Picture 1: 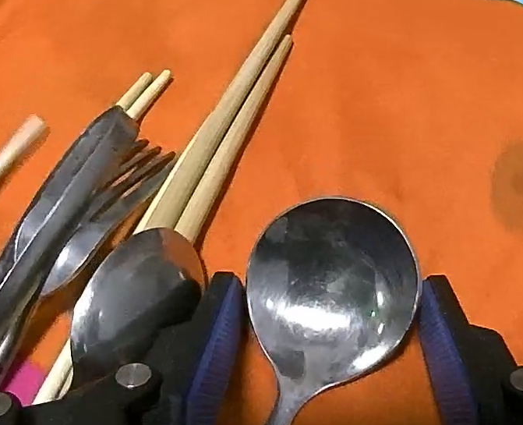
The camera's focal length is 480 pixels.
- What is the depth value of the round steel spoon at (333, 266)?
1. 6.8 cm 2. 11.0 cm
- 2.
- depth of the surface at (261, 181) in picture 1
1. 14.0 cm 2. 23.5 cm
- 1.
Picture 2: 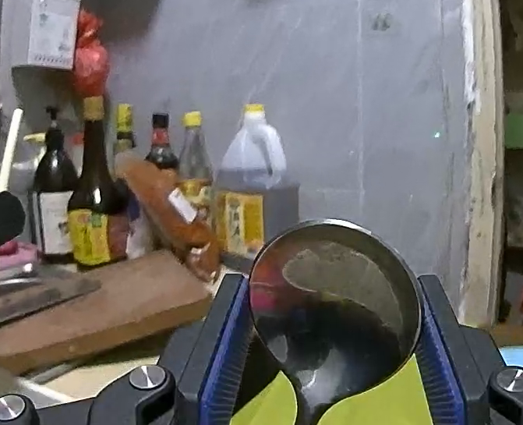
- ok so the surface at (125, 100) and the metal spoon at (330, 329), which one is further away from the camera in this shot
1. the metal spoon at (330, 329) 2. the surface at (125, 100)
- 2.
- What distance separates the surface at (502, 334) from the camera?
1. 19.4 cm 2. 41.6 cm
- 2.
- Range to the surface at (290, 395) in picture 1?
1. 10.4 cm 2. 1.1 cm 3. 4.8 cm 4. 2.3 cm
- 1.
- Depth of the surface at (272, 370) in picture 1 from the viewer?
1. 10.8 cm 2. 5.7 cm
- 1.
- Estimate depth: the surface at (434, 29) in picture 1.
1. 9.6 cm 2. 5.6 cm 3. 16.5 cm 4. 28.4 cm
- 3.
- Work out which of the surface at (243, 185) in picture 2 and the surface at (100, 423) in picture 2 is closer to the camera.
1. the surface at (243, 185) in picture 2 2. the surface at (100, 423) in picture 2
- 2.
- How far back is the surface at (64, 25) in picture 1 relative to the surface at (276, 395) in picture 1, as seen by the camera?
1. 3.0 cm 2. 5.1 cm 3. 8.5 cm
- 3.
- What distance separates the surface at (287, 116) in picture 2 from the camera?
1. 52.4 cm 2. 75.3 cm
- 2.
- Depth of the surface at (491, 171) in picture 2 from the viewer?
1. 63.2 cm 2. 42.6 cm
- 1.
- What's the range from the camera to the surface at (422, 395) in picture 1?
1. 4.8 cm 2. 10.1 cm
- 2.
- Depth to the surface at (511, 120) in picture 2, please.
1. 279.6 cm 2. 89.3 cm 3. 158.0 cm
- 3.
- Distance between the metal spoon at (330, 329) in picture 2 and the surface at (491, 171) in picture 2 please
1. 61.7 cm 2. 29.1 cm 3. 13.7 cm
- 1.
